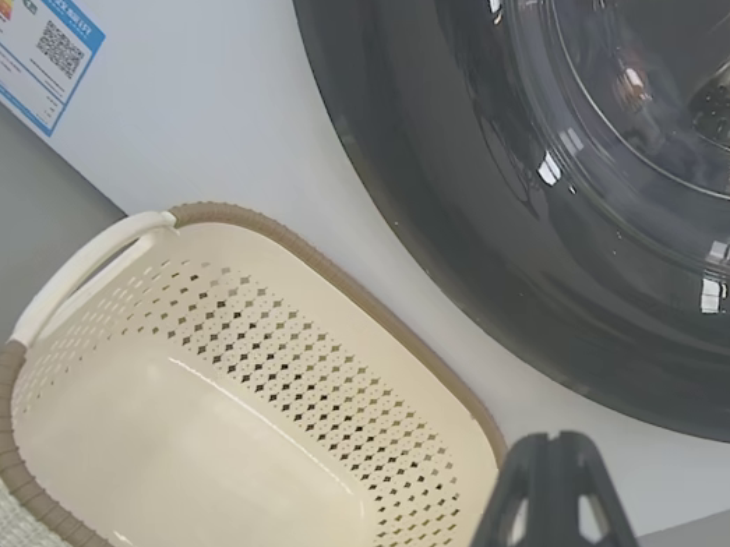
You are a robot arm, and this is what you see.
Of the point at (240, 3) and the point at (145, 498), the shallower in depth is the point at (240, 3).
In this photo, of the point at (11, 403) and the point at (564, 406), the one closer to the camera is the point at (11, 403).
The distance from the camera to the point at (433, 456) is 50.6 centimeters.
The distance from the point at (380, 274) to the point at (564, 406) is 15.4 centimeters.
The straight-line distance between the point at (11, 403) and the point at (240, 3) is 22.1 centimeters.
Between the point at (431, 56) and the point at (380, 274), the lens is nearest to the point at (431, 56).
In the real scene, the point at (431, 56) and the point at (145, 498) are separated by 33.0 centimeters, point to point.
